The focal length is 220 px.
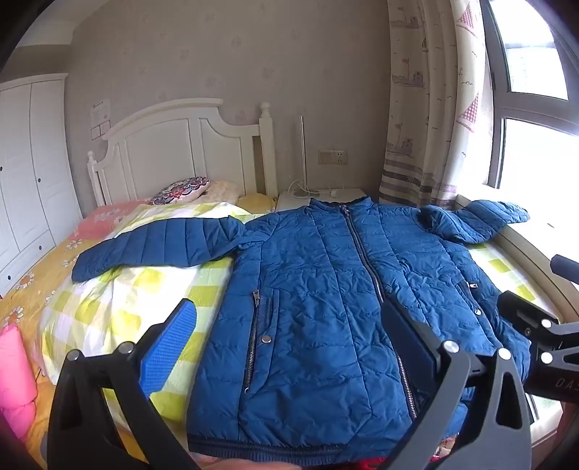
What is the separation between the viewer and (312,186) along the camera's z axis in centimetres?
134.2

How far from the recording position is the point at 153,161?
1.243m

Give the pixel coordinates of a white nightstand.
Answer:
[318, 197]

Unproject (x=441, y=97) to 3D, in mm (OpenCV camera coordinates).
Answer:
(541, -492, 527)

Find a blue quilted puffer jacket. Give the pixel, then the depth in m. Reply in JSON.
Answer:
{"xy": [318, 289], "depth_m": 0.321}

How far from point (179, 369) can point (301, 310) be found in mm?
187

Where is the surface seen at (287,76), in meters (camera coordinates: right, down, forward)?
(-0.003, -0.917, 1.032)

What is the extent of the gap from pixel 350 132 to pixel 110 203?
189.1 centimetres

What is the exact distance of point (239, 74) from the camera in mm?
1019

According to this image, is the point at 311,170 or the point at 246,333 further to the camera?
the point at 311,170

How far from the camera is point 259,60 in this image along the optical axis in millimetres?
980

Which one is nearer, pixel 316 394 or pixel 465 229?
pixel 316 394

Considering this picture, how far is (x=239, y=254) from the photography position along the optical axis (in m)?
0.433

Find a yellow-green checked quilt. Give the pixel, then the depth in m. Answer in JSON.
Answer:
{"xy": [119, 300], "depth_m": 0.298}

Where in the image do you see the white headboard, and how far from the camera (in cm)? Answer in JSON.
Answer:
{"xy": [181, 145], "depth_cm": 119.7}

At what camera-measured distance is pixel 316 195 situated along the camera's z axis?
1.234 m

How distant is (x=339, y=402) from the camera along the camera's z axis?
0.167 meters

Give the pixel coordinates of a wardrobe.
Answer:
(25, 163)

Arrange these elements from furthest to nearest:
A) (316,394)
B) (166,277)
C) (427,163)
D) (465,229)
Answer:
(427,163) > (465,229) > (166,277) > (316,394)

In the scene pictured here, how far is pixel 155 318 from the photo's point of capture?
29.6 cm

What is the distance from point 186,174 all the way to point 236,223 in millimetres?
1015

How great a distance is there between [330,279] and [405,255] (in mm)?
160
